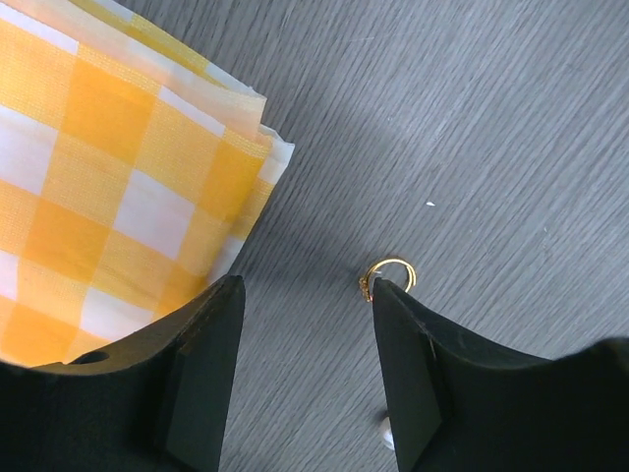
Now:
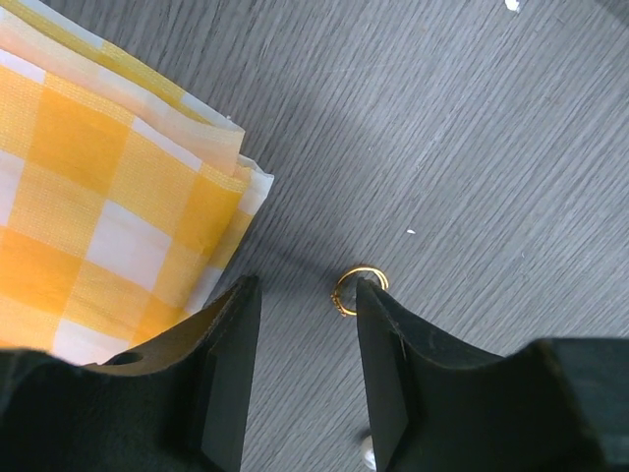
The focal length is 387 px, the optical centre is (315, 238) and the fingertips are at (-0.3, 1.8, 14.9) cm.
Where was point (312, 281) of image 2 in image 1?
[331, 253]
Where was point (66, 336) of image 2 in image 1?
[93, 305]
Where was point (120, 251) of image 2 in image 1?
[145, 219]
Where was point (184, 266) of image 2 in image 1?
[207, 234]
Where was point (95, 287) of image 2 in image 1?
[121, 256]
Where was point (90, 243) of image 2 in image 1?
[117, 212]
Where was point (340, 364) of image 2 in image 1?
[359, 341]
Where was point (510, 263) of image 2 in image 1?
[532, 237]
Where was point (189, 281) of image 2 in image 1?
[212, 249]
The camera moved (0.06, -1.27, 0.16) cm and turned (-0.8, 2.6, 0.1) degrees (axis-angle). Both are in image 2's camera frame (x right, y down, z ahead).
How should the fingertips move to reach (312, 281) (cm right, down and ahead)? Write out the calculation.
Match in image 1: (331, 253)
Lens distortion: small
With the camera's turn undone = (331, 253) rotated by (0.8, -2.6, -0.1) degrees = (313, 248)
Disparity in y = 248 - 281 = -33 px
Pixels from centre = 248 - 238 = 10 px
Depth = (focal length × move down - pixels from centre × move ahead) / disparity = (387 × (-1.27) - 10 × 0.16) / (-33) = (-491.49 - 1.6) / (-33) = -493.09 / (-33) = 14.9 cm
Right of the camera = (x - centre x) × depth / focal length = (312 - 315) × 14.9 / 387 = -0.1 cm
Down from the camera = (y - centre y) × depth / focal length = (281 - 238) × 14.9 / 387 = 1.7 cm
From the fingertips = (right, down, depth) - fingertips = (-0.1, 1.7, 14.9) - (-0.3, 1.8, 14.9) = (0.2, -0.1, 0.0) cm
Would the fingertips close on that exact spot? yes
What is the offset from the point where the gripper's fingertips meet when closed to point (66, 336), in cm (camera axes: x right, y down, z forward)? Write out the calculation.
Match in image 1: (93, 305)
Lens distortion: small
With the camera's turn undone = (93, 305) rotated by (0.8, -2.6, -0.1) degrees = (70, 302)
Disparity in y = 302 - 336 = -34 px
Pixels from centre = 302 - 238 = 64 px
Depth = (focal length × move down - pixels from centre × move ahead) / disparity = (387 × (-1.27) - 64 × 0.16) / (-34) = (-491.49 - 10.24) / (-34) = -501.73 / (-34) = 14.8 cm
Right of the camera ≈ -9.7 cm
Down from the camera ≈ 3.8 cm
From the fingertips = (right, down, depth) - fingertips = (-9.7, 3.8, 14.8) - (-0.3, 1.8, 14.9) = (-9.4, 2.0, -0.1) cm
Would the fingertips close on that exact spot? no
